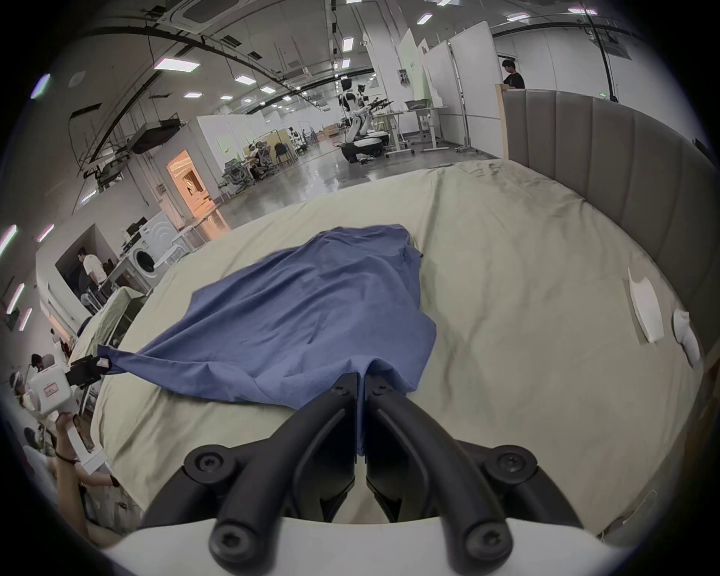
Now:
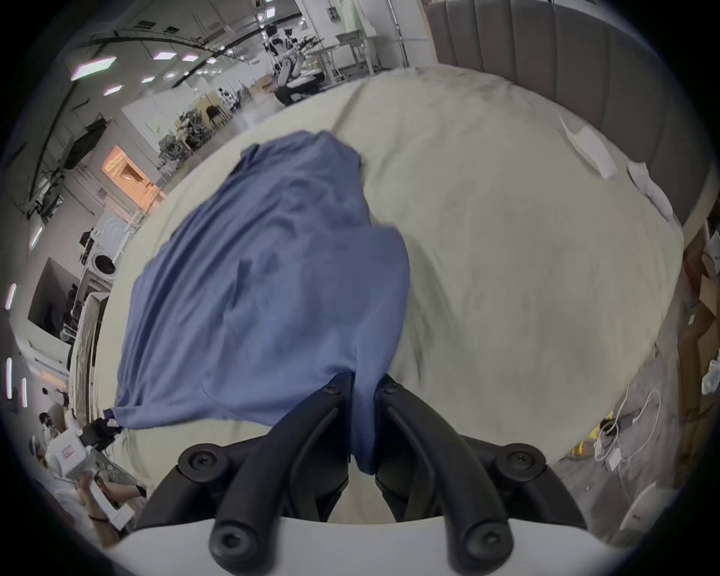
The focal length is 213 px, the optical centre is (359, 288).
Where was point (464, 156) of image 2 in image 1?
[543, 333]
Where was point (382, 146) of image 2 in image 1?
[469, 301]
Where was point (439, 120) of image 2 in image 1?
[523, 267]
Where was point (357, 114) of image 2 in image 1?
[440, 231]
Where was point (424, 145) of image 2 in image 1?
[509, 310]
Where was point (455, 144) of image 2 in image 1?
[537, 312]
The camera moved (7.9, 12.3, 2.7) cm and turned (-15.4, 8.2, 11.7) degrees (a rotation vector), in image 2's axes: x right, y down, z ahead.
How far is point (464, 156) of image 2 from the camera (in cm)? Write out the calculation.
Same point in image 1: (543, 333)
Lens distortion: too large to triangulate
Depth ≈ 22.4 cm
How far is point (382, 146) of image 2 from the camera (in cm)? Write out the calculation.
Same point in image 1: (469, 301)
Lens distortion: too large to triangulate
Depth ≈ 27.4 cm
